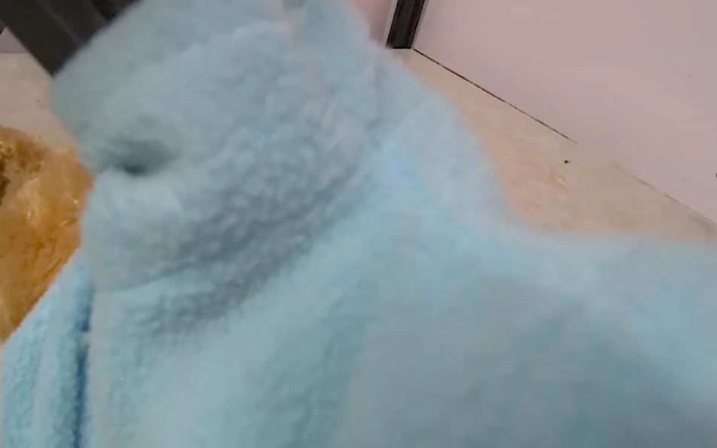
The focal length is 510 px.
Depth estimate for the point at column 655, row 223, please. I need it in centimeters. Around 51.6 cm.
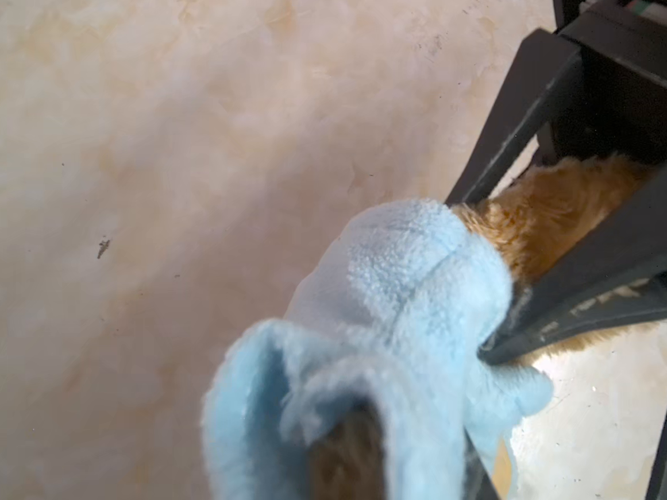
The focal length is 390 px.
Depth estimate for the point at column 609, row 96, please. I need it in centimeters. Around 10.1 cm.
